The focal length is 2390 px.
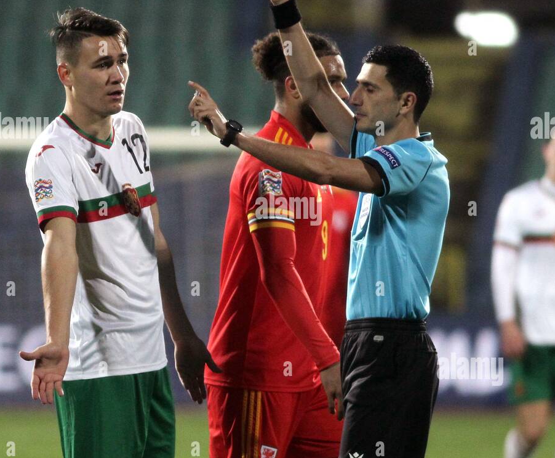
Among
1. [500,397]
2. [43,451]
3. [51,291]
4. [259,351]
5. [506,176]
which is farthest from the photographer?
[506,176]

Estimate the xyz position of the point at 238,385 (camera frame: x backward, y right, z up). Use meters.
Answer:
(-8.42, -0.14, -0.55)

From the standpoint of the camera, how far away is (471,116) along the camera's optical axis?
3042cm

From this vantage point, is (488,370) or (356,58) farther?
(356,58)

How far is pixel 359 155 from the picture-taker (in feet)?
27.5

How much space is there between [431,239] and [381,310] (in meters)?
0.31

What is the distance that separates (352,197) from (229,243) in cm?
325

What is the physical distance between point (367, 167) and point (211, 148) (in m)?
15.0

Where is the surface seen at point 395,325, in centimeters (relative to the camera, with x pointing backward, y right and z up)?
(-761, 38, -31)

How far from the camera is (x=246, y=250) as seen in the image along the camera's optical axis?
8.41 meters

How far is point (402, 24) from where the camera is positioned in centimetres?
3375

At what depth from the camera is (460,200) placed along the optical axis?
28.6m

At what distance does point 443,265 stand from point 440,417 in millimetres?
4797

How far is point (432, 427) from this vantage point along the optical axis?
782 inches

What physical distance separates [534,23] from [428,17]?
153cm

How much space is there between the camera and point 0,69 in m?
28.9

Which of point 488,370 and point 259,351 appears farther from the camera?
point 488,370

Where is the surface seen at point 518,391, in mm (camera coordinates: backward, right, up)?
(-13061, 1317, -885)

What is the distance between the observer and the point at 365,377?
7524mm

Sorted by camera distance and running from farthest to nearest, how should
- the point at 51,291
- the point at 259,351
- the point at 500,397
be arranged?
the point at 500,397 → the point at 259,351 → the point at 51,291

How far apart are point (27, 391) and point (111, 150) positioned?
13.3 m

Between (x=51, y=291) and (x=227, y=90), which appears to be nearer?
(x=51, y=291)

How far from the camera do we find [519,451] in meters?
12.4
